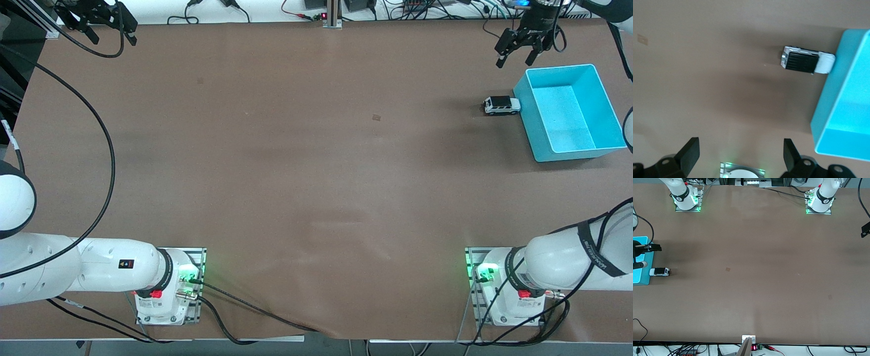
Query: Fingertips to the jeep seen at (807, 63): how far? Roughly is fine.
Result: approx. 25 cm
